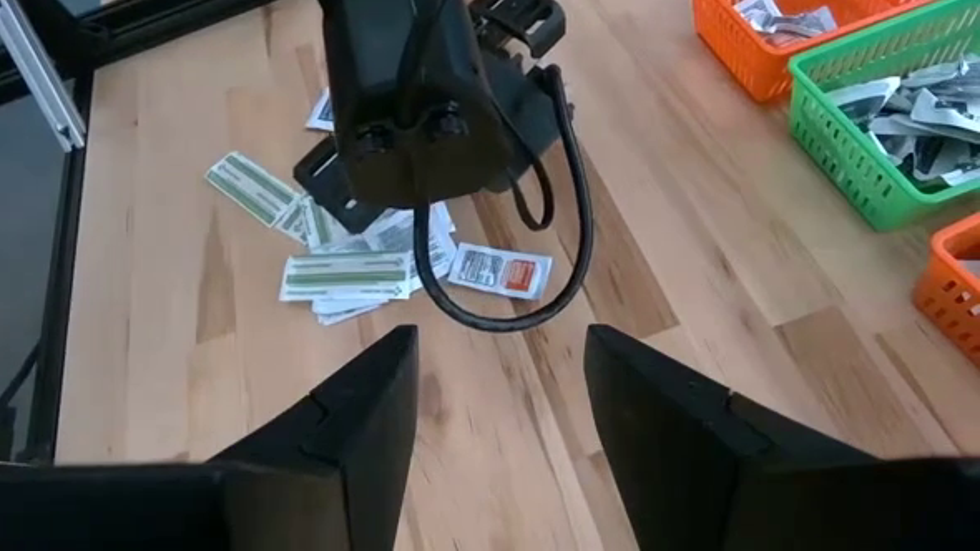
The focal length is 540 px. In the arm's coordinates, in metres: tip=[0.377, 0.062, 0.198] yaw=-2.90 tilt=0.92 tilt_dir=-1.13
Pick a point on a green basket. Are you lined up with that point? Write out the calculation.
Green basket: at (926, 37)
Where the gripper would land if lowered straight down: (576, 481)
Gap right in the image ≈ 0.240 m
Gap up in the image ≈ 0.239 m
Image right, in the arm's axes = (cos(yaw), sin(yaw)) = (cos(-2.90), sin(-2.90)) = (-0.971, -0.239)
Image up, in the arm's axes = (-sin(yaw), cos(yaw)) = (0.239, -0.971)
Move = gap right * image right + gap up * image up = 0.240 * (-0.971, -0.239) + 0.239 * (0.239, -0.971) = (-0.176, -0.289) m
Target = tip + move = (0.377, 0.062) + (-0.176, -0.289) = (0.201, -0.227) m
Length of the move = sqrt((-0.176)^2 + (-0.289)^2) = 0.338 m
Lined up (within 0.02 m)? 0.338 >= 0.02, so no
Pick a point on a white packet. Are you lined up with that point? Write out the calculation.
White packet: at (499, 271)
Where the gripper would land if lowered straight down: (576, 481)
Gap right in the image ≈ -0.036 m
Gap up in the image ≈ 0.127 m
Image right, in the arm's axes = (cos(yaw), sin(yaw)) = (cos(-2.90), sin(-2.90)) = (-0.971, -0.239)
Image up, in the arm's axes = (-sin(yaw), cos(yaw)) = (0.239, -0.971)
Move = gap right * image right + gap up * image up = -0.036 * (-0.971, -0.239) + 0.127 * (0.239, -0.971) = (0.065, -0.115) m
Target = tip + move = (0.377, 0.062) + (0.065, -0.115) = (0.442, -0.053) m
Length of the move = sqrt(0.065^2 + (-0.115)^2) = 0.132 m
Lined up (within 0.02 m)? 0.132 >= 0.02, so no
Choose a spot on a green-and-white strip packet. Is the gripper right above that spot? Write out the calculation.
Green-and-white strip packet: at (361, 276)
Where the gripper would land if lowered straight down: (576, 481)
Gap right in the image ≈ -0.128 m
Gap up in the image ≈ 0.130 m
Image right, in the arm's axes = (cos(yaw), sin(yaw)) = (cos(-2.90), sin(-2.90)) = (-0.971, -0.239)
Image up, in the arm's axes = (-sin(yaw), cos(yaw)) = (0.239, -0.971)
Move = gap right * image right + gap up * image up = -0.128 * (-0.971, -0.239) + 0.130 * (0.239, -0.971) = (0.155, -0.096) m
Target = tip + move = (0.377, 0.062) + (0.155, -0.096) = (0.532, -0.034) m
Length of the move = sqrt(0.155^2 + (-0.096)^2) = 0.182 m
Lined up (within 0.02 m)? 0.182 >= 0.02, so no
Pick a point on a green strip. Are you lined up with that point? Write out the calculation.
Green strip: at (243, 199)
Where the gripper would land if lowered straight down: (576, 481)
Gap right in the image ≈ -0.234 m
Gap up in the image ≈ 0.210 m
Image right, in the arm's axes = (cos(yaw), sin(yaw)) = (cos(-2.90), sin(-2.90)) = (-0.971, -0.239)
Image up, in the arm's axes = (-sin(yaw), cos(yaw)) = (0.239, -0.971)
Move = gap right * image right + gap up * image up = -0.234 * (-0.971, -0.239) + 0.210 * (0.239, -0.971) = (0.277, -0.148) m
Target = tip + move = (0.377, 0.062) + (0.277, -0.148) = (0.654, -0.086) m
Length of the move = sqrt(0.277^2 + (-0.148)^2) = 0.314 m
Lined up (within 0.02 m)? 0.314 >= 0.02, so no
